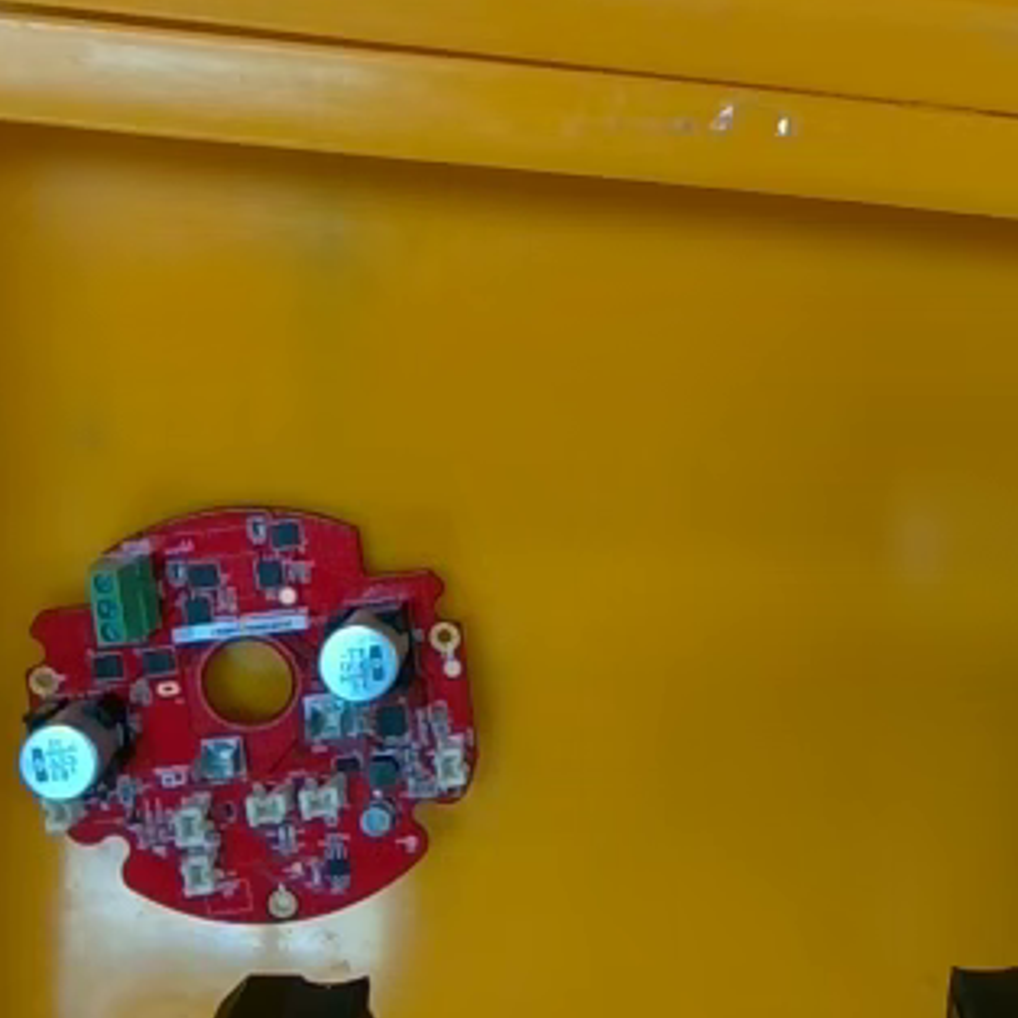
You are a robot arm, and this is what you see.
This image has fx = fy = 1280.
Prompt: How wide does the hand have to open to take the round red circuit board at <248, 714>? Roughly is fine.
Response: 9 centimetres

